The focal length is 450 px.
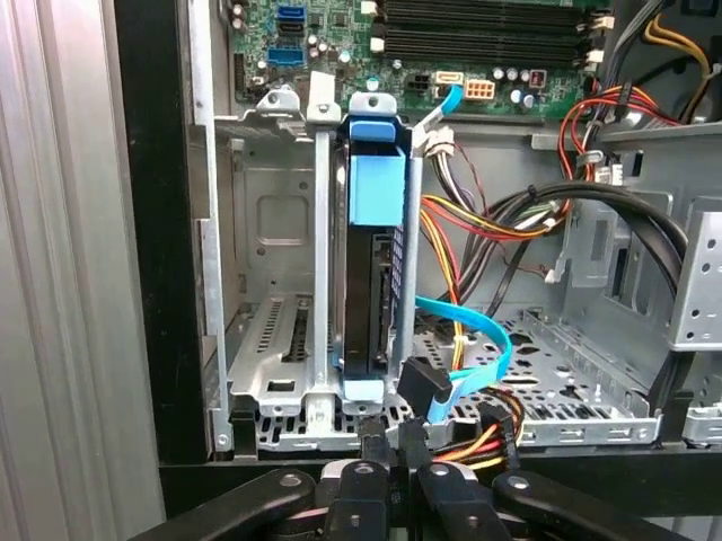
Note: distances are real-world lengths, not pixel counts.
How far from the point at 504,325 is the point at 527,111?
157 millimetres

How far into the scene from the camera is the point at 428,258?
0.336 meters

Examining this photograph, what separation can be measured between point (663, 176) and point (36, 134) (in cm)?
39.9

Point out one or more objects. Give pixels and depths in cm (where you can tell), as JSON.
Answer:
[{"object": "light-blue cable", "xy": [474, 319]}, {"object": "disk", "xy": [369, 283], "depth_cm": 18.7}]

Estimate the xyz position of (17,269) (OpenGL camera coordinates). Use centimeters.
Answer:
(-25.2, 0.5, -32.4)

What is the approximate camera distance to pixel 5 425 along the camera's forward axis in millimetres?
354

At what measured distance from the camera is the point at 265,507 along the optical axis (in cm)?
9.4

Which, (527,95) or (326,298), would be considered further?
(527,95)

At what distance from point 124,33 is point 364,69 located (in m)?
0.183

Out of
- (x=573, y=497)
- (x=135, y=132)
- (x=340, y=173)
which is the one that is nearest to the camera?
(x=573, y=497)

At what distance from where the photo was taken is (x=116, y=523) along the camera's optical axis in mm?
384

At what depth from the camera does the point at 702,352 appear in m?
0.212

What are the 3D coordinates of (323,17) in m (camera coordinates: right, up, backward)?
(-0.024, 0.166, -0.283)

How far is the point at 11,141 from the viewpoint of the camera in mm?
303

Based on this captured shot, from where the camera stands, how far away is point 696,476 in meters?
0.200

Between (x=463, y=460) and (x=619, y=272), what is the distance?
0.610ft

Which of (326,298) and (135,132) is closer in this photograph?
(135,132)

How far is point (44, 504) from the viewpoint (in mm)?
374
